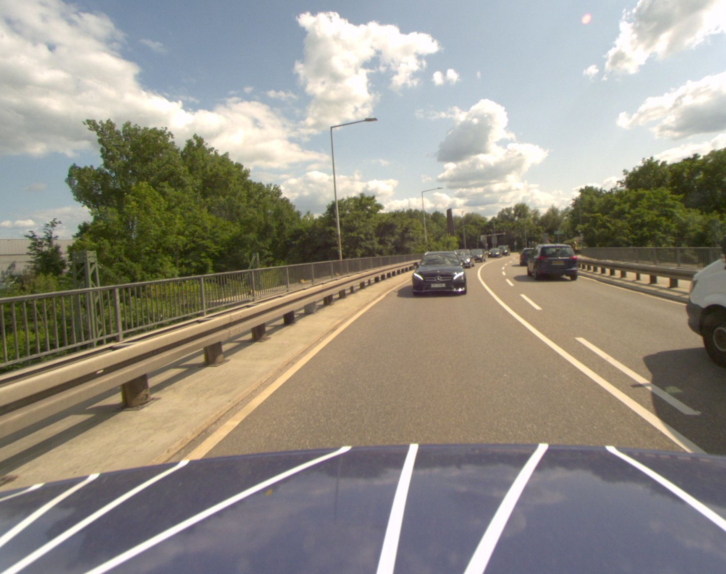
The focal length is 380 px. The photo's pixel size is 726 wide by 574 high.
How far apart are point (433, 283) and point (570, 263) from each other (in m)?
6.36

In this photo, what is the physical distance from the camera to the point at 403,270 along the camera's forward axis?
76.4 feet

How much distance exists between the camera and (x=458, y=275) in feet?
43.5

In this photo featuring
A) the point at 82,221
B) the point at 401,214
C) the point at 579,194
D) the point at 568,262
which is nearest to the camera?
the point at 568,262

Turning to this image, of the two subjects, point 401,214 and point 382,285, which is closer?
point 382,285

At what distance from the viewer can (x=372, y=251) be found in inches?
1637

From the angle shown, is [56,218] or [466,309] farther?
[56,218]

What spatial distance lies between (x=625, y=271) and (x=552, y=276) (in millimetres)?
2703

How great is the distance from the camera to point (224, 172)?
67.8m

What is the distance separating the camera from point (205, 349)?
490 cm

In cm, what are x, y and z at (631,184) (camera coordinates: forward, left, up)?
(6508, -5124, 1930)

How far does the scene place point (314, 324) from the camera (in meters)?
8.81

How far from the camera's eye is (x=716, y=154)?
54.6 metres

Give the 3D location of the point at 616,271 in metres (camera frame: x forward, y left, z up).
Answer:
(14.36, -10.40, 0.61)

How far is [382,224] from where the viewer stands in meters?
44.2

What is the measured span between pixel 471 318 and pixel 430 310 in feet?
4.49

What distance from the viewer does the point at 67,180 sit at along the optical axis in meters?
65.9

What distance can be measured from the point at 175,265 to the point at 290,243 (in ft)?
46.1

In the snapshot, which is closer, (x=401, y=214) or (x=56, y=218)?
(x=401, y=214)

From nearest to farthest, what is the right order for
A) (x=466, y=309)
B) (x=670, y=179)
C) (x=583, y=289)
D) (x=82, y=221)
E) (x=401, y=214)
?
(x=466, y=309) → (x=583, y=289) → (x=401, y=214) → (x=670, y=179) → (x=82, y=221)

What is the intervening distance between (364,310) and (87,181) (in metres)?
69.0

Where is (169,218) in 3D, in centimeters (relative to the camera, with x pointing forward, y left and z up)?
(4616, 2135, 785)

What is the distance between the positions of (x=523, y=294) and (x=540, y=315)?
380cm
